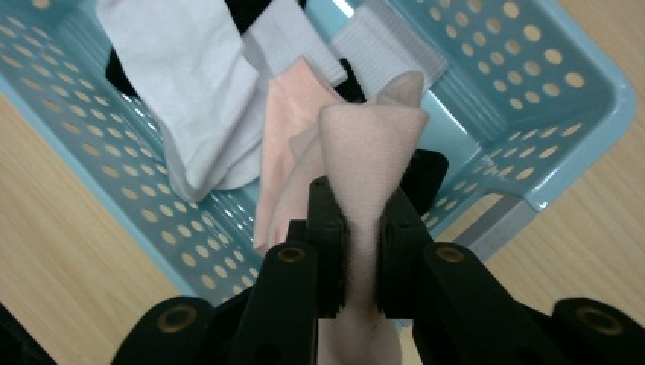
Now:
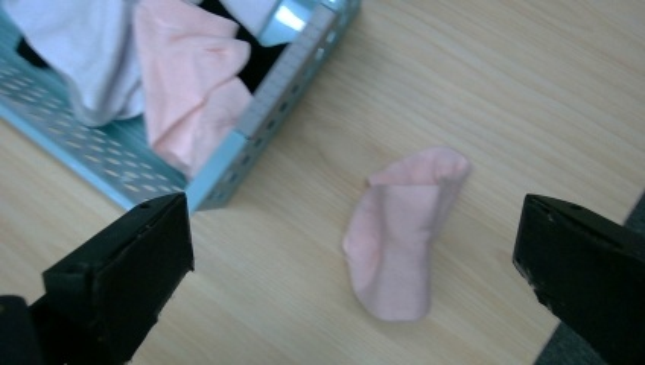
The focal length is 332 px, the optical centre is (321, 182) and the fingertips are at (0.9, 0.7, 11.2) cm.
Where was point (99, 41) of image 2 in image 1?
[215, 106]
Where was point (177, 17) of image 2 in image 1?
[315, 107]
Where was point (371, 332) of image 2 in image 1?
out of view
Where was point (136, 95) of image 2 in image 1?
[239, 165]
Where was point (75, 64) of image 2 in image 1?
[176, 114]
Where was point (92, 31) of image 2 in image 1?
[206, 84]
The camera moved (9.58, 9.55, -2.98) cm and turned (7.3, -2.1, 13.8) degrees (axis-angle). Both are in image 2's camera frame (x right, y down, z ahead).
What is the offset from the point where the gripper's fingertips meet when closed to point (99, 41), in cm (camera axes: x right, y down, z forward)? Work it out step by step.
Same point in image 1: (215, 106)
Lens distortion: small
Corrected for the turn = (215, 106) rotated by (-7.3, 2.1, -13.8) degrees = (220, 175)
Parallax in y = 175 − 41 = 134 px
Pixels from centre = 175 − 182 = -7 px
Depth = (focal length × move down − pixels from centre × move ahead) ÷ parallax = (332 × 9.55 − (-7) × (-2.98)) ÷ 134 = (3170.6 − 20.86) ÷ 134 = 3149.74 ÷ 134 = 23.5 cm
Right of the camera ≈ -15.9 cm
Down from the camera ≈ -10.1 cm
Offset = (right, down, depth) − fingertips = (-15.9, -10.1, 23.5) − (0.9, 0.7, 11.2) = (-16.8, -10.8, 12.3) cm
Between the fingers? no
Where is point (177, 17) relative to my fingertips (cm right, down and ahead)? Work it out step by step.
Same point in image 1: (315, 107)
Lens distortion: small
Corrected for the turn = (315, 107) rotated by (-7.3, 2.1, -13.8) degrees = (315, 152)
Parallax in x = 315 − 177 = 138 px
Pixels from centre = 315 − 321 = -6 px
Depth = (focal length × move right − pixels from centre × move ahead) ÷ parallax = (332 × 9.58 − (-6) × (-2.98)) ÷ 138 = (3180.56 − 17.88) ÷ 138 = 3162.68 ÷ 138 = 22.9 cm
Right of the camera ≈ -10.1 cm
Down from the camera ≈ -11.5 cm
Offset = (right, down, depth) − fingertips = (-10.1, -11.5, 22.9) − (0.9, 0.7, 11.2) = (-11.0, -12.2, 11.7) cm
Between the fingers? no
